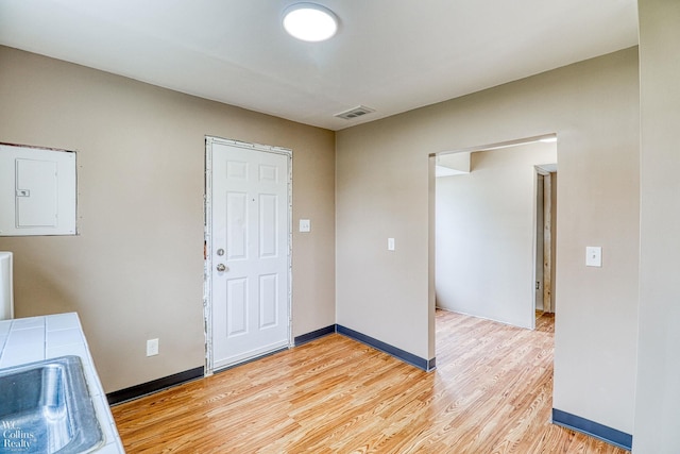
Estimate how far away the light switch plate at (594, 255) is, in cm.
197.5
